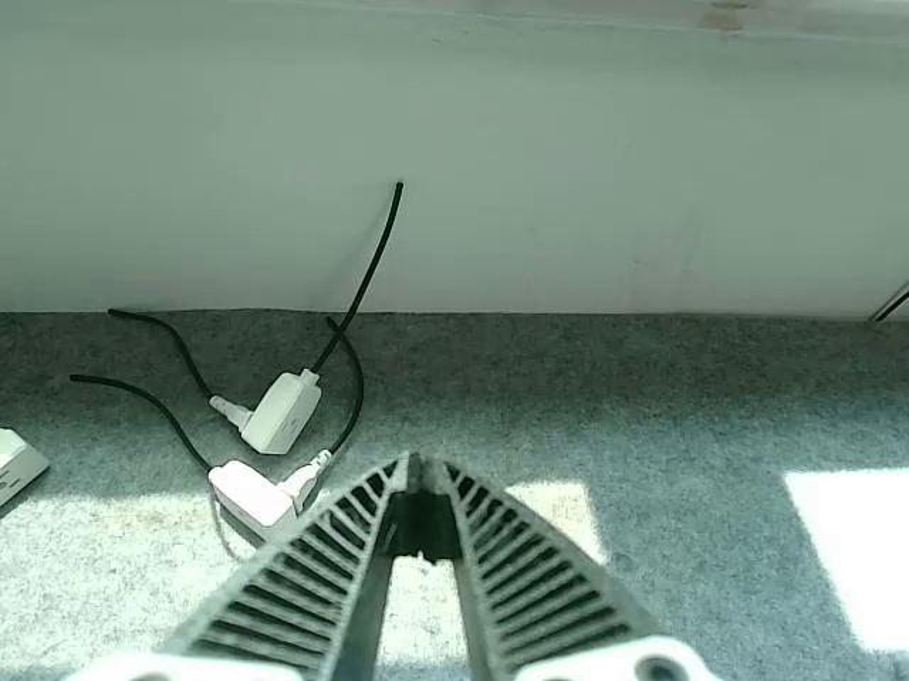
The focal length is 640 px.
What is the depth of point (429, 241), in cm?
44.1
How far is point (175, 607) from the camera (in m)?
0.35
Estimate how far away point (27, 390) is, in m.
0.42
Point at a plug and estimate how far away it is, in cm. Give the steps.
Location: (273, 426)
Edges: (265, 394), (284, 453)
Apparent size = √((284 - 265)² + (453 - 394)²) = 62 px
Real size ≈ 4.1 cm
Depth = focal length × real size / apparent size = 640 × 4.1 / 62 = 42.3 cm
